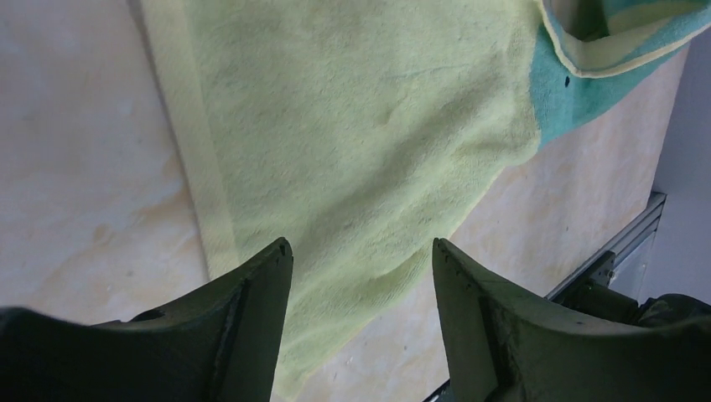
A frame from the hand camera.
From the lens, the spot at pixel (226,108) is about 160 millimeters away.
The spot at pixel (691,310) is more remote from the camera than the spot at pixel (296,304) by 190 millimeters.
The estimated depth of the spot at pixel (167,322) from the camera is 65 millimeters.
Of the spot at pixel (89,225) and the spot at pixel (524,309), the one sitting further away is the spot at pixel (89,225).
